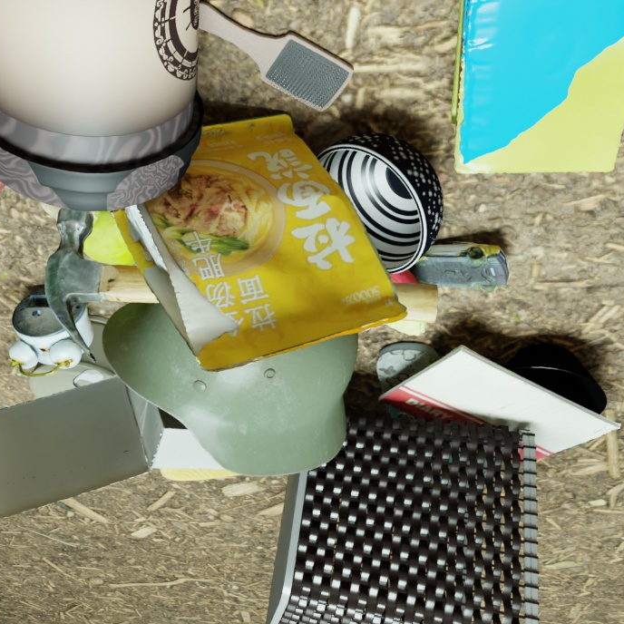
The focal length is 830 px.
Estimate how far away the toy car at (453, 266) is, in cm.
79.3
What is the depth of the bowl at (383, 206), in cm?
70.3
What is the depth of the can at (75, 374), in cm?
100.1
